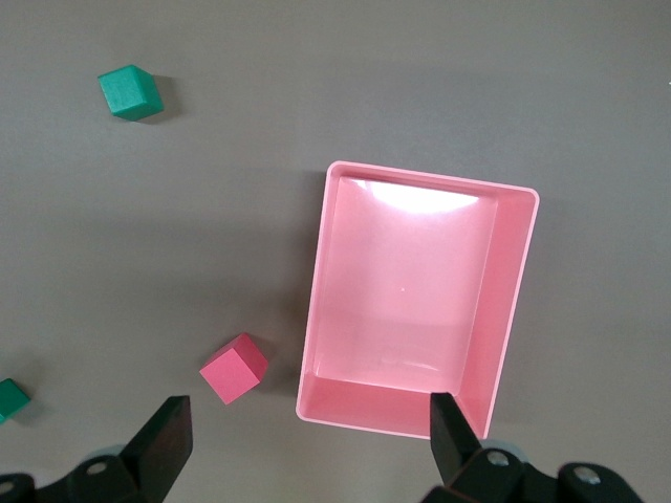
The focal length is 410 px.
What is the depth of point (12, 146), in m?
0.564
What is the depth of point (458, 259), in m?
0.560
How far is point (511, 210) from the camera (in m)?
0.508
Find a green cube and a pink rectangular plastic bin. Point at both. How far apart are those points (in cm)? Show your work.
Green cube: at (129, 88), depth ≈ 49.7 cm
Pink rectangular plastic bin: at (423, 250), depth ≈ 56.1 cm
Offset across the image ≈ 42.5 cm
Depth offset = 56.1 − 49.7 = 6.4 cm
Straight-line distance = √(offset across the image² + depth offset²) = √(42.5² + 6.4²) = 43.0 cm
